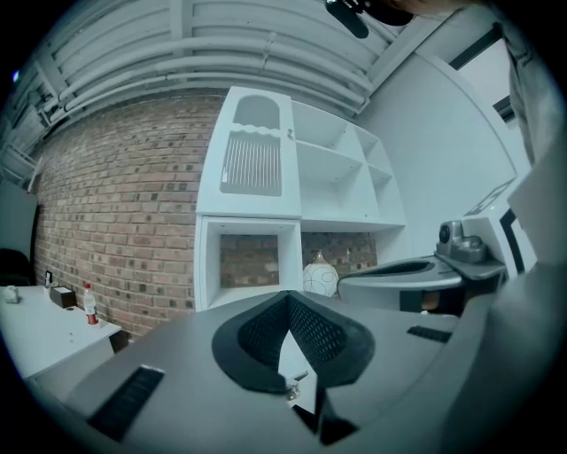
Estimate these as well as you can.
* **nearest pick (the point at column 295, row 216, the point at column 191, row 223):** The point at column 295, row 216.
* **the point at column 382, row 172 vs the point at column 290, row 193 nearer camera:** The point at column 290, row 193.
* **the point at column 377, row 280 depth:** 90 mm.
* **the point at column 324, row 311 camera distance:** 66 mm.
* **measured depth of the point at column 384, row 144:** 959 mm.
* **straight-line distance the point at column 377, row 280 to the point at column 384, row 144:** 1444 mm.
